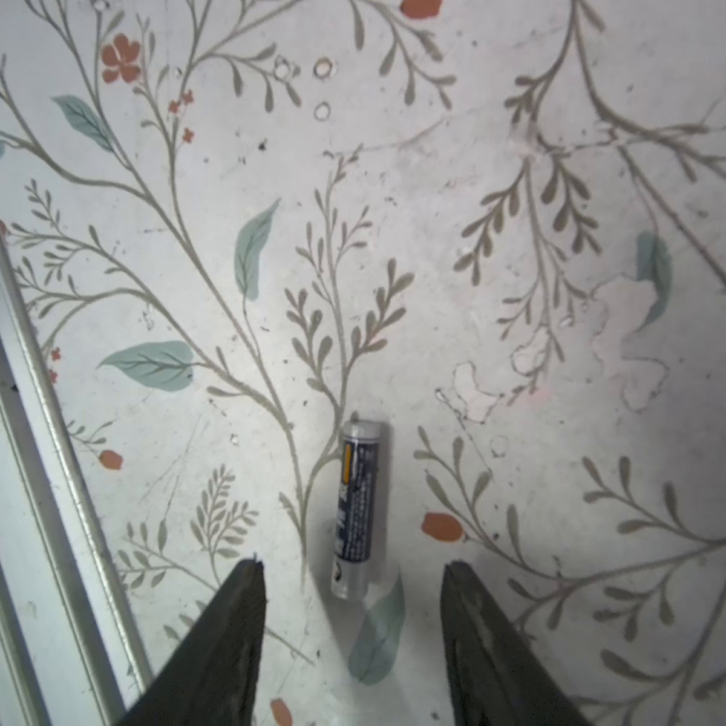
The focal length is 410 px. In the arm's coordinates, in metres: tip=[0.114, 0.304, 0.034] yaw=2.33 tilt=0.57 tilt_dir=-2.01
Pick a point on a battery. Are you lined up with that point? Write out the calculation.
Battery: at (359, 432)
Spot straight below the gripper: (361, 556)
Gap right in the image ~ 0.001 m
Gap up in the image ~ 0.031 m
Image right, in the arm's axes = (cos(yaw), sin(yaw)) = (cos(2.33), sin(2.33)) = (-0.688, 0.725)
Image up, in the arm's axes = (-sin(yaw), cos(yaw)) = (-0.725, -0.688)
Move = gap right * image right + gap up * image up = 0.001 * (-0.688, 0.725) + 0.031 * (-0.725, -0.688) = (-0.023, -0.021) m
Target = tip + move = (0.114, 0.304) + (-0.023, -0.021) = (0.091, 0.283) m
Length of the move = sqrt((-0.023)**2 + (-0.021)**2) = 0.031 m
Lined up (within 0.02 m)? 0.031 >= 0.02, so no
